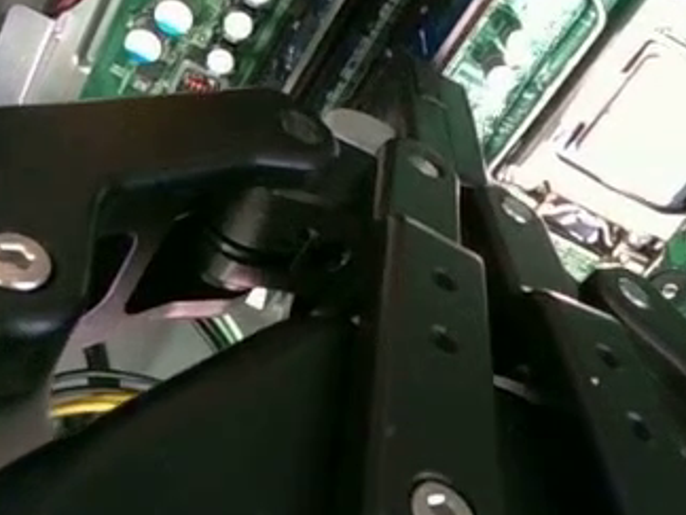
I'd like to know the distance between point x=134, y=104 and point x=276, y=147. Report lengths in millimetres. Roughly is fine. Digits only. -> 19
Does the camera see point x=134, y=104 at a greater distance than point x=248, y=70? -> no
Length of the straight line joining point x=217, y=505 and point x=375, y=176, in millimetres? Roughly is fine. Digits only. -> 61
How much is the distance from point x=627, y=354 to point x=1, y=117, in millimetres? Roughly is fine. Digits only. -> 73
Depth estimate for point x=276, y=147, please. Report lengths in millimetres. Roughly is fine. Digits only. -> 108
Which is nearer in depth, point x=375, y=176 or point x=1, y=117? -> point x=1, y=117
